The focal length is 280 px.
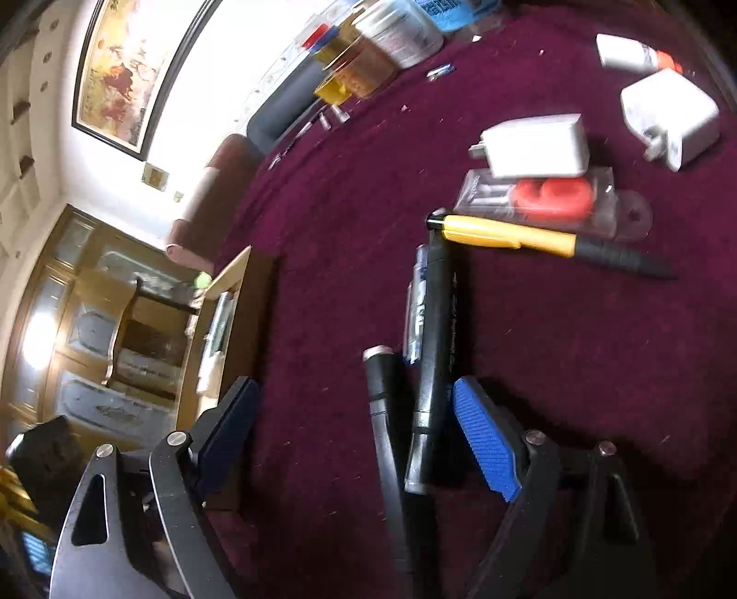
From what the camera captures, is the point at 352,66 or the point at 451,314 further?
the point at 352,66

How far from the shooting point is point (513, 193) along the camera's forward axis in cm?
11.9

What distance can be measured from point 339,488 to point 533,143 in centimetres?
20.9

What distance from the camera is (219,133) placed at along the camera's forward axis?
5.351ft

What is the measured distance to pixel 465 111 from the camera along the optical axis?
0.182 metres

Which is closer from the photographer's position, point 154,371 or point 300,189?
point 300,189

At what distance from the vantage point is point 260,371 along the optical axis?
0.269m

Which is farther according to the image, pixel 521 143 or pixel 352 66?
pixel 352 66

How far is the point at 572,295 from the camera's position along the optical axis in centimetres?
9.4

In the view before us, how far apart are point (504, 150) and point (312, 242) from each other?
0.213 m

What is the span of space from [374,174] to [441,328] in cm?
17.9

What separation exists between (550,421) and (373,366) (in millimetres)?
90

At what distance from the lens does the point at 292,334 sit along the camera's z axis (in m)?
0.246

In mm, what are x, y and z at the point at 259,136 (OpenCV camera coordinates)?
(-575, -1001, 1441)

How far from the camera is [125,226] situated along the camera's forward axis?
99.96 inches

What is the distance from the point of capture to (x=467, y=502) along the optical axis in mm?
93

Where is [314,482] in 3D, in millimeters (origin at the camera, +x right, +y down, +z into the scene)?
(-26, 120, 161)
